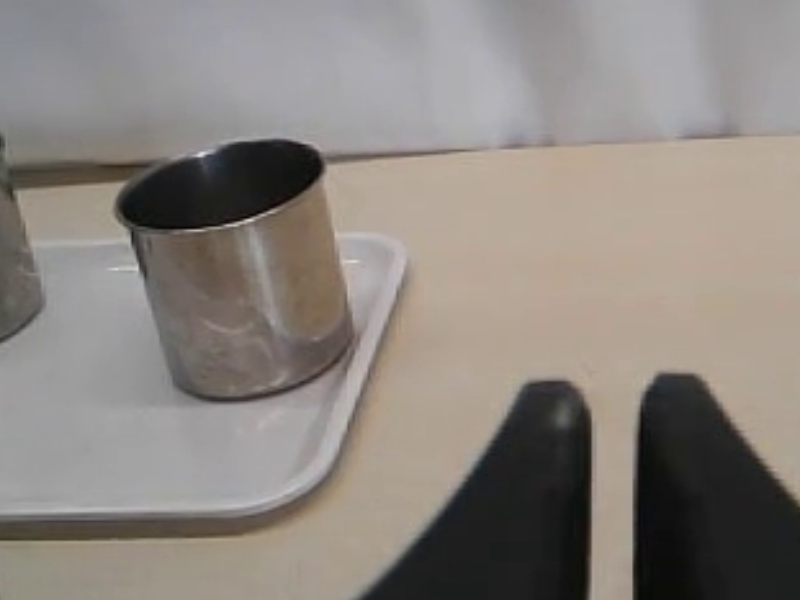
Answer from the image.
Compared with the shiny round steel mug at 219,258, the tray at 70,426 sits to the left in the photo.
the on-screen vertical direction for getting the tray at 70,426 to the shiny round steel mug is up
